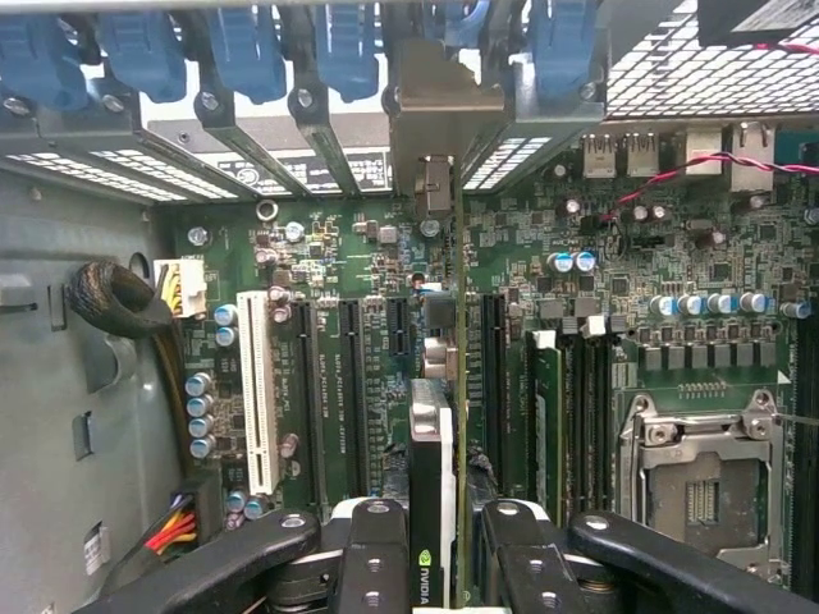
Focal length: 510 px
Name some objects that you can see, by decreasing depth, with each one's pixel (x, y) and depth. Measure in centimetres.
- green motherboard: [584, 312]; 22.0 cm
- blue capacitor: [255, 507]; 21.9 cm
- black expansion slot: [309, 392]; 21.9 cm
- black expansion slot: [351, 347]; 21.7 cm
- blue capacitor: [197, 384]; 21.4 cm
- blue capacitor: [198, 406]; 21.4 cm
- black expansion slot: [493, 307]; 21.2 cm
- blue capacitor: [585, 261]; 21.2 cm
- black expansion slot: [397, 308]; 21.1 cm
- blue capacitor: [224, 315]; 21.1 cm
- white PCI slot: [255, 346]; 20.9 cm
- black cable bundle: [110, 297]; 15.6 cm
- blue plastic latch: [462, 26]; 9.7 cm
- blue plastic latch: [347, 63]; 9.7 cm
- blue plastic latch: [562, 41]; 9.4 cm
- blue plastic latch: [39, 63]; 9.4 cm
- blue plastic latch: [248, 58]; 9.4 cm
- blue plastic latch: [143, 50]; 9.3 cm

